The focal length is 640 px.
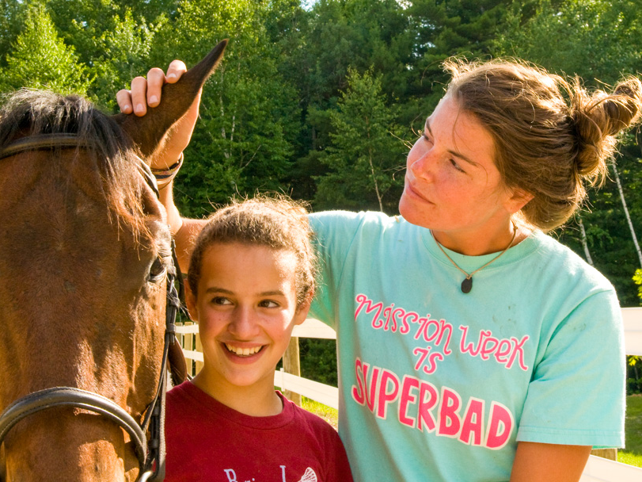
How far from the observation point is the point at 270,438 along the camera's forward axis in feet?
6.24

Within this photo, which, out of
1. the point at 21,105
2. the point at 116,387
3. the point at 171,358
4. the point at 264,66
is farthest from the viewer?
the point at 264,66

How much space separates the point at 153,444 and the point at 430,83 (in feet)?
103

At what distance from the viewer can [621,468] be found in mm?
2304

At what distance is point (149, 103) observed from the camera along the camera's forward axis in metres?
1.95

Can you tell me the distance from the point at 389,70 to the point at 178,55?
10.9 m

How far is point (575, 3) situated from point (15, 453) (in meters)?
34.9

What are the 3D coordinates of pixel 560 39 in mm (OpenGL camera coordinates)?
(10593, 8898, -28246)

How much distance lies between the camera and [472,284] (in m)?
2.00

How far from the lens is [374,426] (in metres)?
2.06

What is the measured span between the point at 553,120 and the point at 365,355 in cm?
94

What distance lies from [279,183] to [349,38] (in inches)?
408

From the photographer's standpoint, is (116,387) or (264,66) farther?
(264,66)

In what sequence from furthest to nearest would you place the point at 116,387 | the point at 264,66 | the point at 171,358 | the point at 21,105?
the point at 264,66
the point at 171,358
the point at 21,105
the point at 116,387

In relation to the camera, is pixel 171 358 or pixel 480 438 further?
pixel 171 358

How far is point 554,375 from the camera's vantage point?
1818mm

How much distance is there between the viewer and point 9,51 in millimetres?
30417

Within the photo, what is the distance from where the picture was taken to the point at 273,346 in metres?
1.96

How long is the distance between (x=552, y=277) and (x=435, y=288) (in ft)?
1.17

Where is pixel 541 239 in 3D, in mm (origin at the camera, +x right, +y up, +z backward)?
(708, 6, -2052)

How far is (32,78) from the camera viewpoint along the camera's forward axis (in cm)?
2201

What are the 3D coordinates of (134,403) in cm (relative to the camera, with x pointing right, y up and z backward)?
(-44, -39, -154)

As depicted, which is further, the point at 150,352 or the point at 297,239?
the point at 297,239
